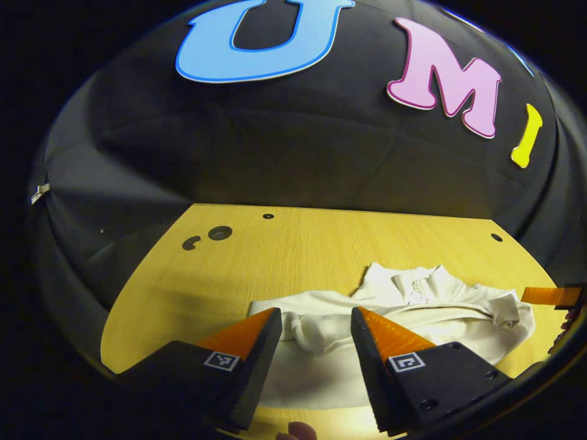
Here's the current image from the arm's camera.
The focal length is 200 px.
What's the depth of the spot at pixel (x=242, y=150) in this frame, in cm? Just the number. 37.3
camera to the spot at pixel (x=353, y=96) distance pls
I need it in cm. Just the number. 27.1
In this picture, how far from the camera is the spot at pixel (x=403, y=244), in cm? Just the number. 37.7
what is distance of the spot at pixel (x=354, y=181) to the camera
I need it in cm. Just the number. 41.9
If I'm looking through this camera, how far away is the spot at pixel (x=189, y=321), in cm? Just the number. 20.8
